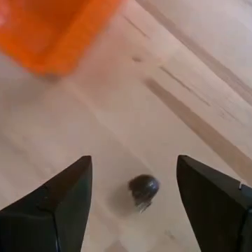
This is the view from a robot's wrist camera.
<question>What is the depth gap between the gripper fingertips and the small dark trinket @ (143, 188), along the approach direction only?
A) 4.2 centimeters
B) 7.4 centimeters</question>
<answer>A) 4.2 centimeters</answer>
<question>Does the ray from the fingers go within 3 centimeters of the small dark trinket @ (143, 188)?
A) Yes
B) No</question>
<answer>B) No</answer>
